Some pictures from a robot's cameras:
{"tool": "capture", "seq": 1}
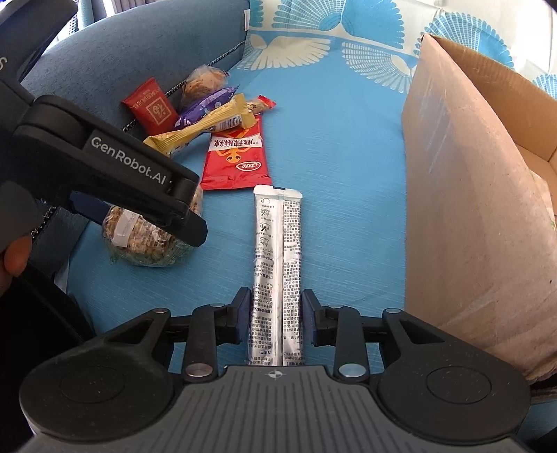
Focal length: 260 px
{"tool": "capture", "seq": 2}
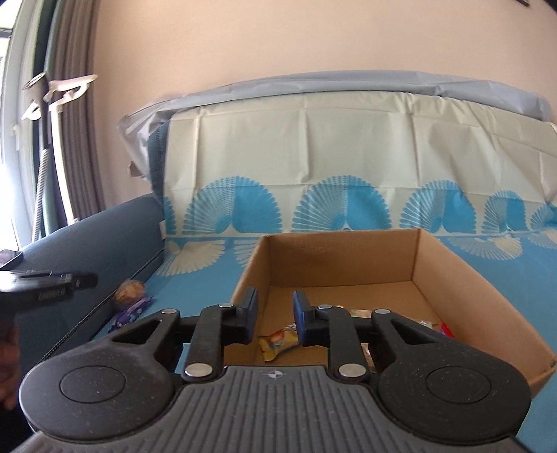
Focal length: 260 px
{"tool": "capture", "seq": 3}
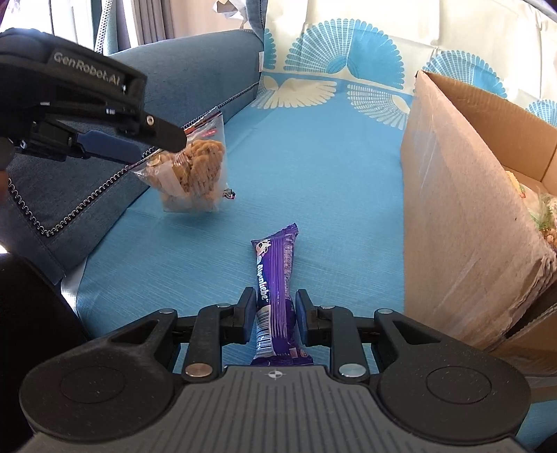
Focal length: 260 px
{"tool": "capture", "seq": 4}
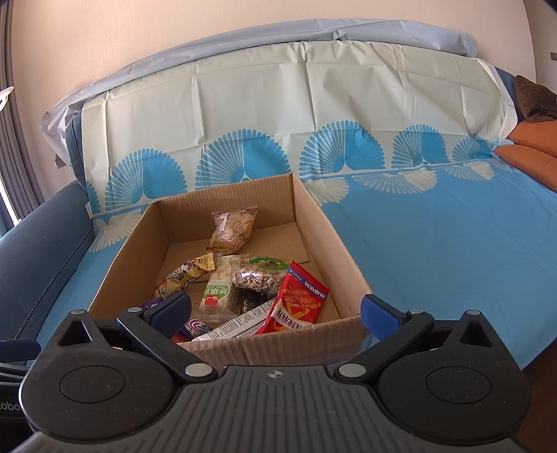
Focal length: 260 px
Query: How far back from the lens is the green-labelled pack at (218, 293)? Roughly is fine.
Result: 33 centimetres
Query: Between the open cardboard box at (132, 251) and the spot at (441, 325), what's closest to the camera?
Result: the spot at (441, 325)
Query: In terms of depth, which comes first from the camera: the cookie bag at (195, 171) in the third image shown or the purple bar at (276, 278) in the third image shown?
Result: the purple bar
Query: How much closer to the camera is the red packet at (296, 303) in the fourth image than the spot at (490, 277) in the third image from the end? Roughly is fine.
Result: 13 centimetres
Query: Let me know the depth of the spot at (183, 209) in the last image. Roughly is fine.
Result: 48 centimetres
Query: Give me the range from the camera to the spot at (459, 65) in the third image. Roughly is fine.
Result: 39 centimetres
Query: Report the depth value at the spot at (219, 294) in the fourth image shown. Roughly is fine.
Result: 33 centimetres
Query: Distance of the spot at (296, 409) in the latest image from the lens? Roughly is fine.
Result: 4 centimetres
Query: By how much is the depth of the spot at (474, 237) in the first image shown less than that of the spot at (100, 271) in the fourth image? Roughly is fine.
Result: 41 centimetres
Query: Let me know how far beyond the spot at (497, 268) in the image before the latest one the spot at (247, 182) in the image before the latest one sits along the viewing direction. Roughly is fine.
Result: 23 centimetres
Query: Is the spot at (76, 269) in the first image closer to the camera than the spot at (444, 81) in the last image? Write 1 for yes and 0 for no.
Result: 1
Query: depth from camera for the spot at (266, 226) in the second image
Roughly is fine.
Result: 69 centimetres
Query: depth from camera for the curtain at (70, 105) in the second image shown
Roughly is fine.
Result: 70 centimetres
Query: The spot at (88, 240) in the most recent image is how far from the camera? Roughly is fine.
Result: 62 centimetres
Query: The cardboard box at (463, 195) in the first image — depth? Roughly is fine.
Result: 11 centimetres
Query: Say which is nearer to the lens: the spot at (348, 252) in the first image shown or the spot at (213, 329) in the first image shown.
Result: the spot at (213, 329) in the first image shown
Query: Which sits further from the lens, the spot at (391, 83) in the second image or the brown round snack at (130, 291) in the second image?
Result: the spot at (391, 83) in the second image
